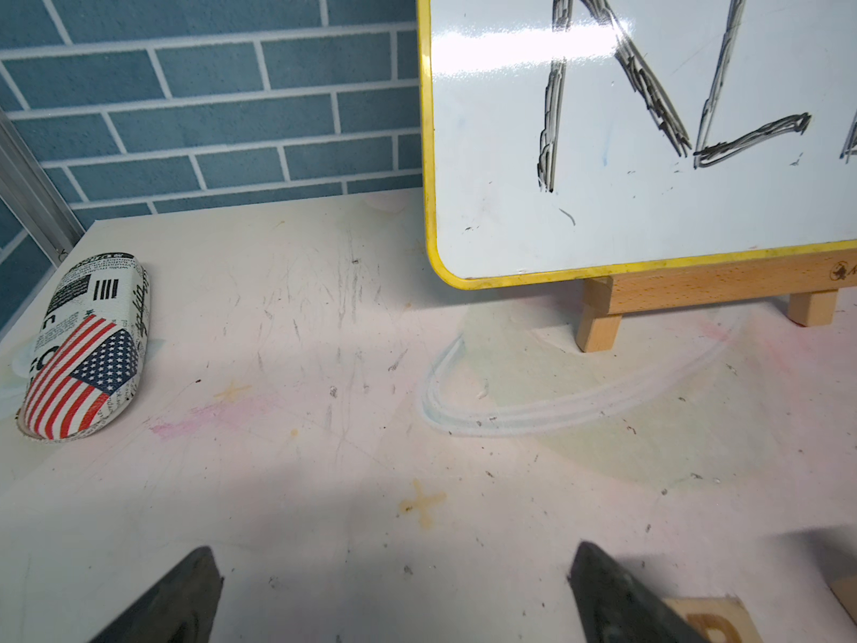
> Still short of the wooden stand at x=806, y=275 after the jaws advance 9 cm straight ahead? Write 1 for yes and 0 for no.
1
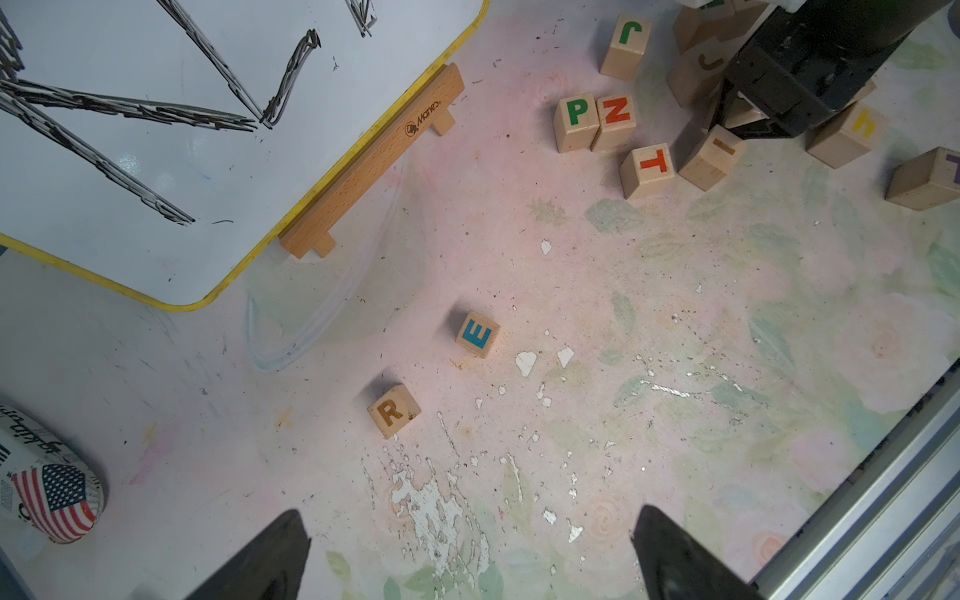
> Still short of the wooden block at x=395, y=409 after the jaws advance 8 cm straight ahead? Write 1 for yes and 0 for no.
1
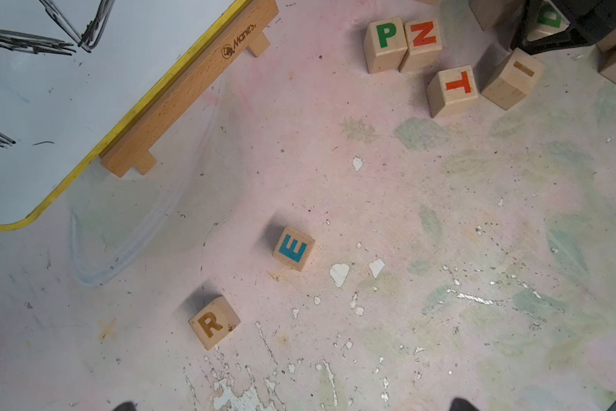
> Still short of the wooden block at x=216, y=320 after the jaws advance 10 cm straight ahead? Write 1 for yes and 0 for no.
1
